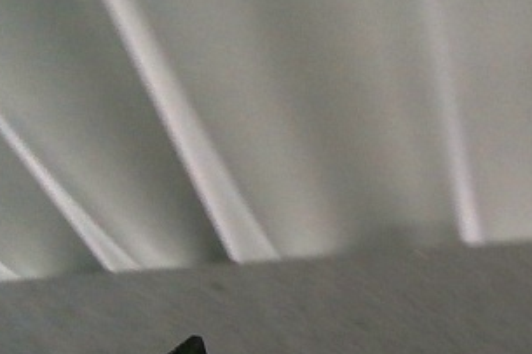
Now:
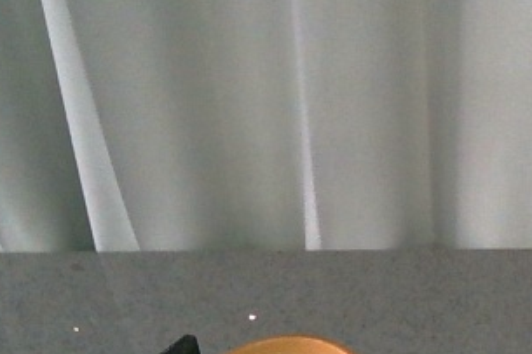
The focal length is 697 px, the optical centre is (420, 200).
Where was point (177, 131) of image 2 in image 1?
[299, 136]
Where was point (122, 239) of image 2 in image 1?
[258, 249]
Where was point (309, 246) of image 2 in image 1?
[469, 241]
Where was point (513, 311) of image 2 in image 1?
out of view
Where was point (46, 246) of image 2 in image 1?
[182, 262]
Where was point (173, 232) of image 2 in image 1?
[312, 237]
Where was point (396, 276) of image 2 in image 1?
out of view
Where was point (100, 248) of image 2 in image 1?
[237, 259]
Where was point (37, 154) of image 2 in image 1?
[152, 171]
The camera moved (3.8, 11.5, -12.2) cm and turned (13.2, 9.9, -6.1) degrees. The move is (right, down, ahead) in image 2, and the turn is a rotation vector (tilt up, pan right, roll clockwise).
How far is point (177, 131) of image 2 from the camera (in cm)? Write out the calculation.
Match in image 1: (299, 136)
Lens distortion: small
Corrected for the turn = (299, 136) rotated by (-13.2, -9.9, 6.1) degrees = (168, 278)
Disparity in y = 278 - 131 = 147 px
Pixels from centre = 278 - 200 = 78 px
Depth = (focal length * move down - pixels from centre * move ahead) / disparity = (697 * 11.5 - 78 * (-12.2)) / 147 = (8015.5 - (-951.6)) / 147 = 8967.1 / 147 = 61.0 cm
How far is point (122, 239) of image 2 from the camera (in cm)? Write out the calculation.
Match in image 1: (258, 249)
Lens distortion: small
Corrected for the turn = (258, 249) rotated by (-13.2, -9.9, 6.1) degrees = (100, 398)
Disparity in y = 398 - 239 = 159 px
Pixels from centre = 398 - 200 = 198 px
Depth = (focal length * move down - pixels from centre * move ahead) / disparity = (697 * 11.5 - 198 * (-12.2)) / 159 = (8015.5 - (-2415.6)) / 159 = 10431.1 / 159 = 65.6 cm
